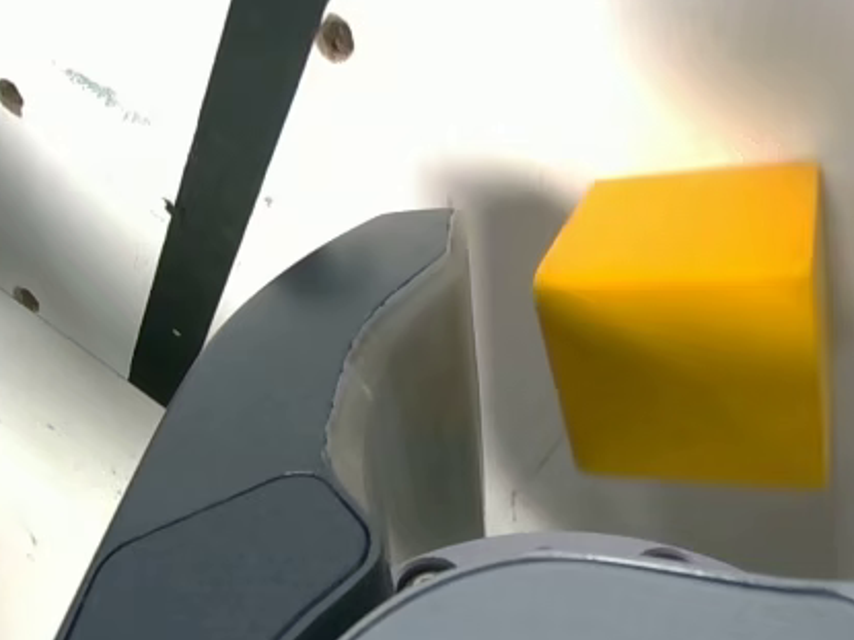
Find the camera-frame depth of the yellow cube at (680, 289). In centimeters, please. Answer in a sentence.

From where the picture was taken, the yellow cube at (680, 289) is about 11.4 cm away.

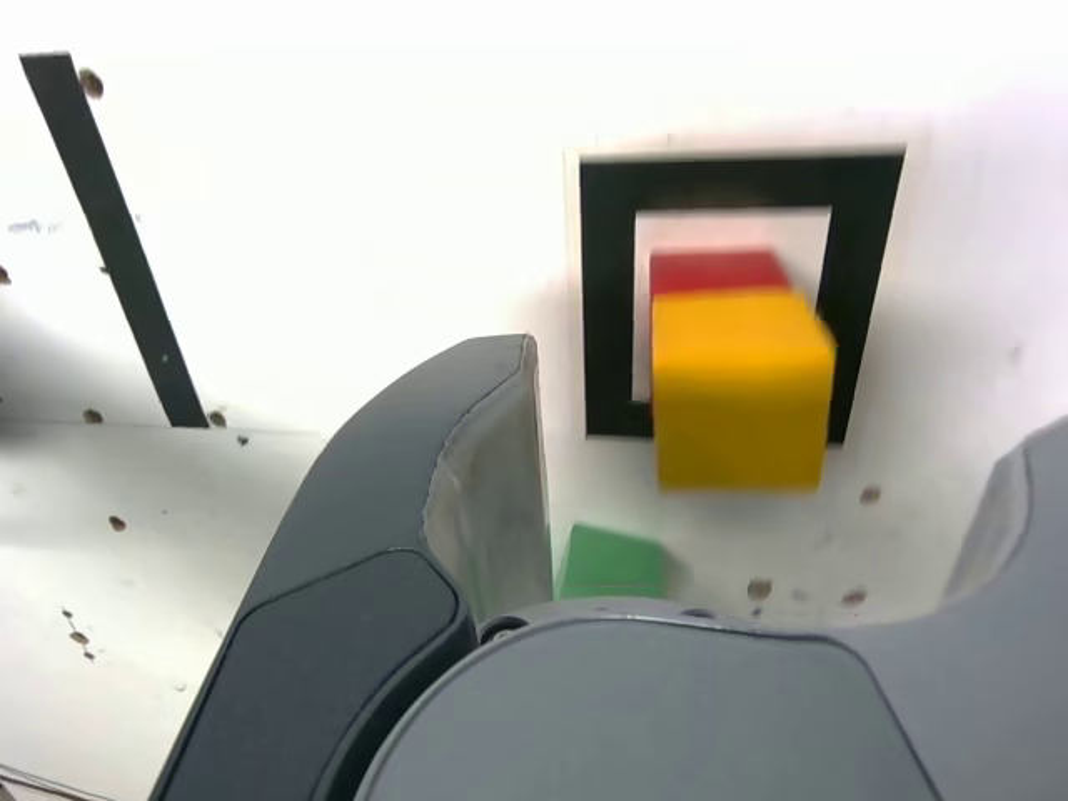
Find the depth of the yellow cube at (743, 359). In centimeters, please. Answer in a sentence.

From where the picture was taken, the yellow cube at (743, 359) is about 15.5 cm away.

